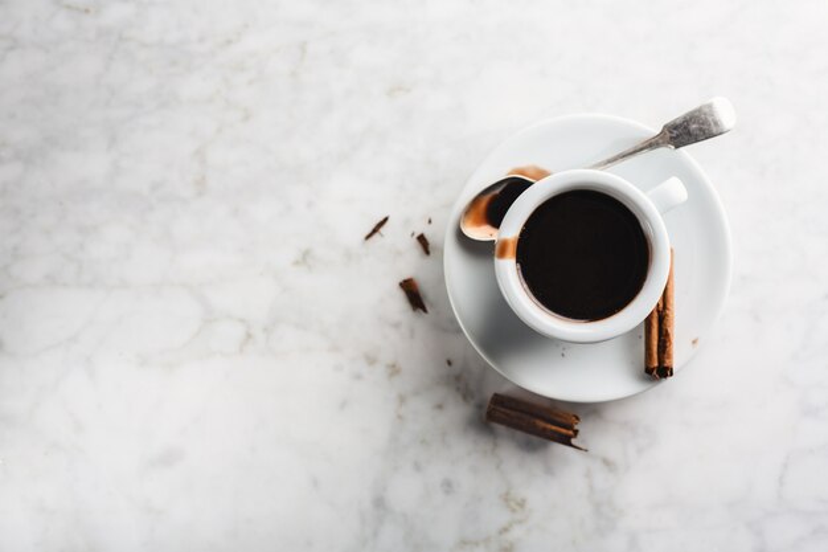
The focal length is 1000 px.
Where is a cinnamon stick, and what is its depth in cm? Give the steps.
Location: (662, 331)
Edge pixels: (656, 377), (671, 249)
Span in the image = sqrt((671 - 656)**2 + (377 - 249)**2) = 129 px
Real span ~ 5.6 cm
Depth = focal length * real span / span in the image = 1000 * 5.6 / 129 = 43.4 cm
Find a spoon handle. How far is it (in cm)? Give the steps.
Location: (683, 130)
Edge pixels: (590, 167), (733, 110)
Span in the image = sqrt((733 - 590)**2 + (167 - 110)**2) = 154 px
Real span ~ 6.5 cm
Depth = focal length * real span / span in the image = 1000 * 6.5 / 154 = 42.2 cm
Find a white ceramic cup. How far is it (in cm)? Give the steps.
Location: (648, 224)
Edge pixels: (515, 313), (680, 180)
Span in the image = sqrt((680 - 515)**2 + (313 - 180)**2) = 212 px
Real span ~ 8.5 cm
Depth = focal length * real span / span in the image = 1000 * 8.5 / 212 = 40.1 cm
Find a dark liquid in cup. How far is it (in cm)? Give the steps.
Location: (583, 254)
Edge pixels: (525, 224), (640, 286)
Span in the image = sqrt((640 - 525)**2 + (286 - 224)**2) = 131 px
Real span ~ 5.5 cm
Depth = focal length * real span / span in the image = 1000 * 5.5 / 131 = 42.0 cm
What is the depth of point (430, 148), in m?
0.491
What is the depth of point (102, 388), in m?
0.494
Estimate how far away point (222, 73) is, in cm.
50.3
